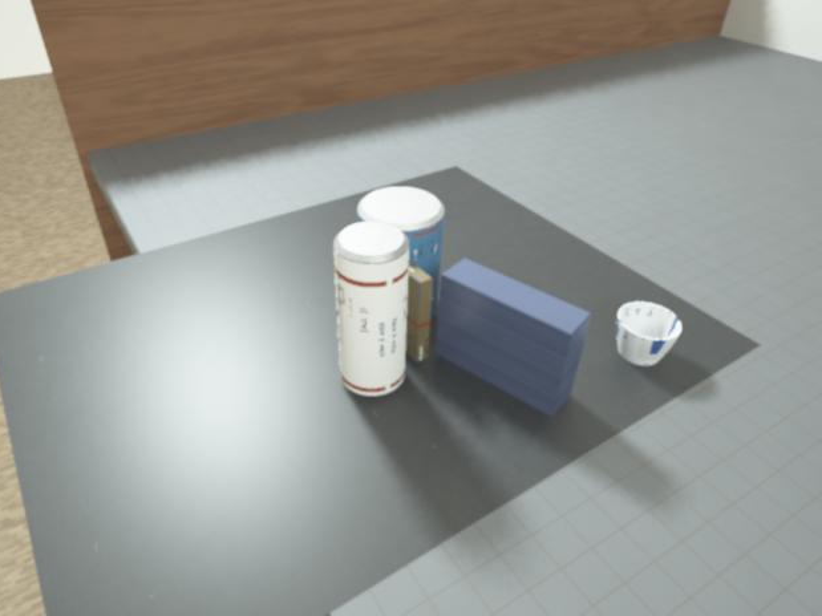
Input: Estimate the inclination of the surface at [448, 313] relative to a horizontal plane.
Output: approx. 90 deg
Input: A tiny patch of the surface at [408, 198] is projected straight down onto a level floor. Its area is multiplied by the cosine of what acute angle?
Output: approx. 0 deg
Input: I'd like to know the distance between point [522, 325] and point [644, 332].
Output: approx. 0.162m
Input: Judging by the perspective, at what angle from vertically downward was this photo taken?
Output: approx. 53 deg
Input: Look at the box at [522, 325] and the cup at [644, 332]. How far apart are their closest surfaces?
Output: approx. 0.065m
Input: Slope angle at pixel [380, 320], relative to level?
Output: approx. 90 deg
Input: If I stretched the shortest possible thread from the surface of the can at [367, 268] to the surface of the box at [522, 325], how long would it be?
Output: approx. 0.035m
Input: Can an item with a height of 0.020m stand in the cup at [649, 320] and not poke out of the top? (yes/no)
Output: yes
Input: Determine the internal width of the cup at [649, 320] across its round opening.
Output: approx. 0.049m
